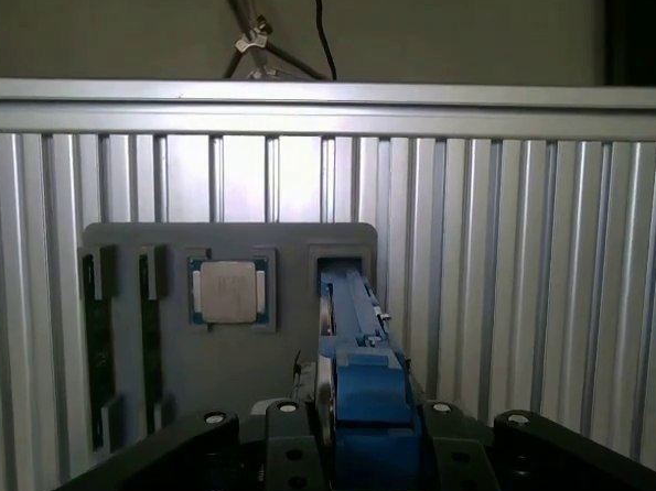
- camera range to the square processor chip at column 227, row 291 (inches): 11.5
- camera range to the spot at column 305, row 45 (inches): 41.5
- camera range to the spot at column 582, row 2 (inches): 42.8
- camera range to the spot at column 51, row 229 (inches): 12.1
